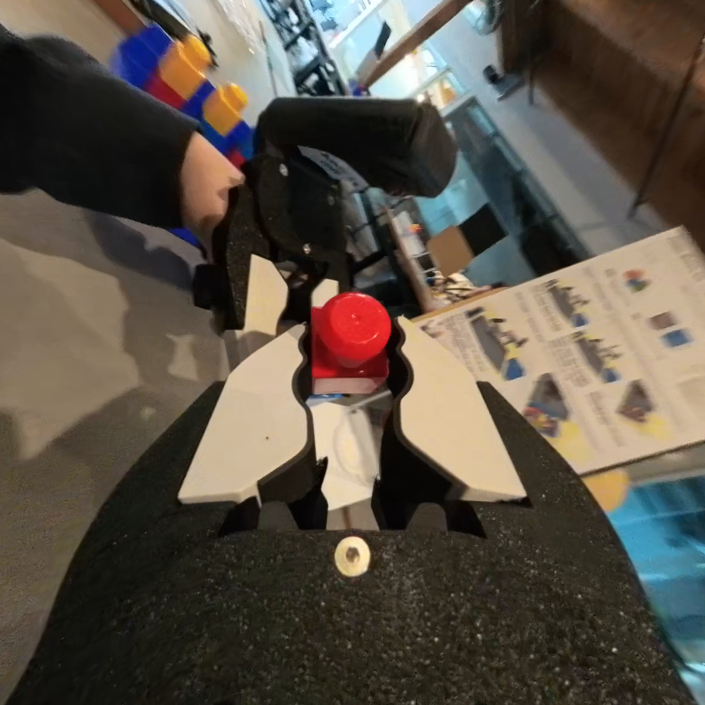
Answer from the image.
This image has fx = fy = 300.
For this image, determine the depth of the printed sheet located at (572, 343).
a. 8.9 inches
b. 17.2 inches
b. 17.2 inches
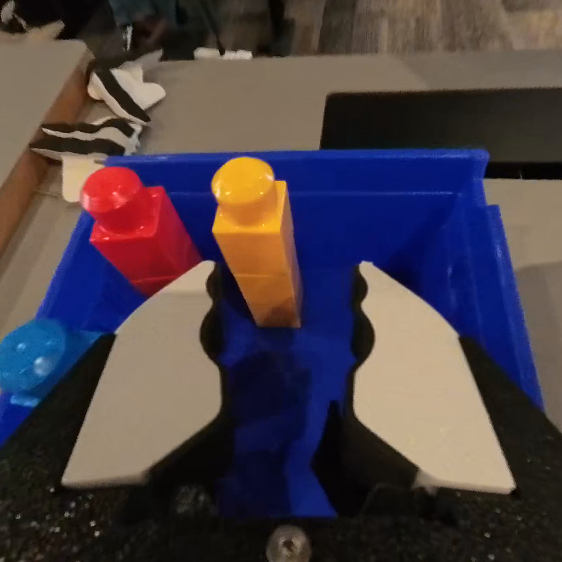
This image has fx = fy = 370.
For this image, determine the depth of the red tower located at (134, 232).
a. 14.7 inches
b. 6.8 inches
b. 6.8 inches
